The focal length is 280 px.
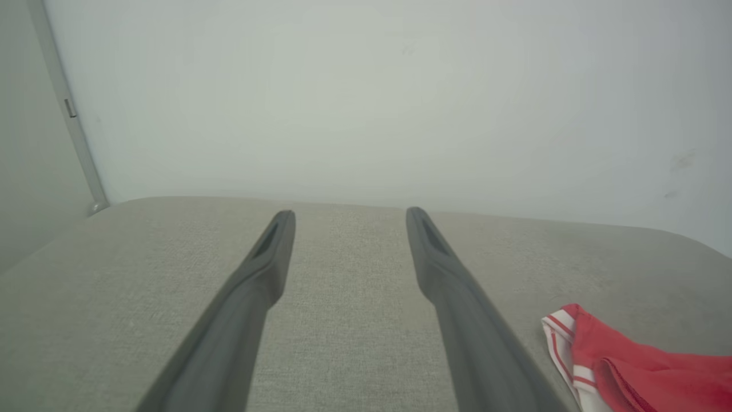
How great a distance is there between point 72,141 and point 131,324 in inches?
22.07

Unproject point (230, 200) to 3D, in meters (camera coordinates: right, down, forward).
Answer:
(-0.224, 0.006, 0.468)

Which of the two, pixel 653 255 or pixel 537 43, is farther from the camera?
pixel 537 43

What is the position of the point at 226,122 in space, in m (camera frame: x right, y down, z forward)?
(-0.286, -0.153, 0.578)

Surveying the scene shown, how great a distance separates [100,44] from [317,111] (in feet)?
1.389

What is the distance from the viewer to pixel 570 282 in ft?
1.108

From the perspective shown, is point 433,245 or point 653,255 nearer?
point 433,245

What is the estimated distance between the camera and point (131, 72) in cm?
52.8

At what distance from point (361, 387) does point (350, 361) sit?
22 mm

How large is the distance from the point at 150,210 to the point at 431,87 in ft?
1.764

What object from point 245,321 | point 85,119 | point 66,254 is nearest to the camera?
point 245,321

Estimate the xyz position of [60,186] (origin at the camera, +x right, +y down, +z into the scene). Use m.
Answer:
(-0.618, -0.020, 0.542)

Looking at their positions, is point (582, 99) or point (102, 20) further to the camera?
point (582, 99)

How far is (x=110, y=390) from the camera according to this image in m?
0.189

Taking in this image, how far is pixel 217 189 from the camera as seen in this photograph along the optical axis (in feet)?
2.111

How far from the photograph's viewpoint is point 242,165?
619mm

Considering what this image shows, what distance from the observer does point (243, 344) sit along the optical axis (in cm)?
6.4

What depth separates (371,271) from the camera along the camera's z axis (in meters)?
0.325

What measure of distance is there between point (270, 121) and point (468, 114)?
41.2 cm

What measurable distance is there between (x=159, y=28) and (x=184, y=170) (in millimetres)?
281

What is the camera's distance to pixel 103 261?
1.005 feet

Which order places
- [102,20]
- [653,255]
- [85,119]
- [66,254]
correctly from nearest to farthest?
[66,254], [653,255], [102,20], [85,119]

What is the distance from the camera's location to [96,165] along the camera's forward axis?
0.614m
